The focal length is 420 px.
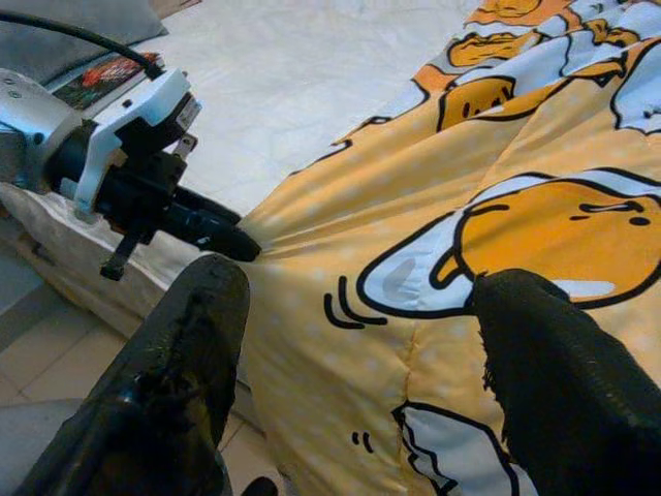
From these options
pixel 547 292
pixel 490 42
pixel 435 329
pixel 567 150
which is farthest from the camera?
pixel 490 42

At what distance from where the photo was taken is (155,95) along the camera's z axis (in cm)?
22.2

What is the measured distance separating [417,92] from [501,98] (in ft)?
0.324

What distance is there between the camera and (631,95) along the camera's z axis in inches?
15.73

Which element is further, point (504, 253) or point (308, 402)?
point (308, 402)

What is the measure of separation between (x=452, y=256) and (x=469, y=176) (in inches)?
3.53

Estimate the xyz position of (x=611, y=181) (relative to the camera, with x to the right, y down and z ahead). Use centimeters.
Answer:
(21.9, -5.0, 32.6)

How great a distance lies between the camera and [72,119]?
0.820 ft

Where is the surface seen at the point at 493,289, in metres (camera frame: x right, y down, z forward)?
(0.036, 0.010, 0.094)

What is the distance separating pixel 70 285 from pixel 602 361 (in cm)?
111.1

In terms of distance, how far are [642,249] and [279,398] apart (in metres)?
0.317

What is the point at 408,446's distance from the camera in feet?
1.078

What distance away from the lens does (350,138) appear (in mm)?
366

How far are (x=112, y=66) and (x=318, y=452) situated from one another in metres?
0.772

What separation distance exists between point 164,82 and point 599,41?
48.8cm

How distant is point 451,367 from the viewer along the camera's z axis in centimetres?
29.2

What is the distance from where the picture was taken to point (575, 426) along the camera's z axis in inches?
2.54

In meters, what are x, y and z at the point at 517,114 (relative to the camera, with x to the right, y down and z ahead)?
(0.175, -0.123, 0.391)

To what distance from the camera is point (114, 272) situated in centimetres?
26.3

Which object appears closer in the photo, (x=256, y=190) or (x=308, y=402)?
(x=308, y=402)

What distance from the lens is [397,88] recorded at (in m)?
0.545

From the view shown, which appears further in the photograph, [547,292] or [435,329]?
[435,329]

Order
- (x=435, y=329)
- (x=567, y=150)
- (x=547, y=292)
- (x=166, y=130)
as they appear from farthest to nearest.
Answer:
1. (x=567, y=150)
2. (x=435, y=329)
3. (x=166, y=130)
4. (x=547, y=292)
